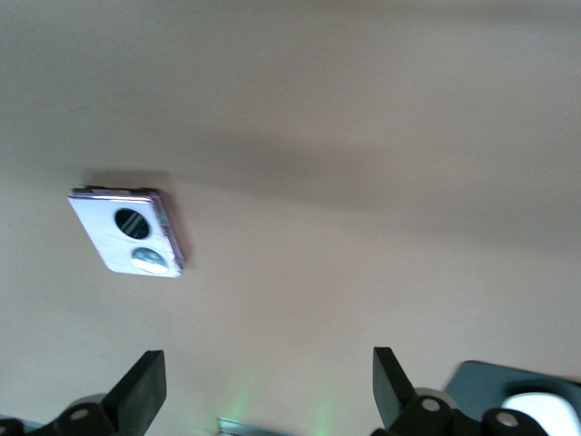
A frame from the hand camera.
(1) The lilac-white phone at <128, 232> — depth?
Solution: 11.2 inches
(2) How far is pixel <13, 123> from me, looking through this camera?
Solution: 10.0 inches
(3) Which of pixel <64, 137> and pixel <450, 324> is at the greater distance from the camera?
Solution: pixel <450, 324>
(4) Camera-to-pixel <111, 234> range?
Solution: 11.4 inches
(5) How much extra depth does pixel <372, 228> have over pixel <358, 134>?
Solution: 1.7 inches
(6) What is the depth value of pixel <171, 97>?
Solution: 8.6 inches
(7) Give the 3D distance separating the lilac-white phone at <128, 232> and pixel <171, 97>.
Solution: 4.8 inches
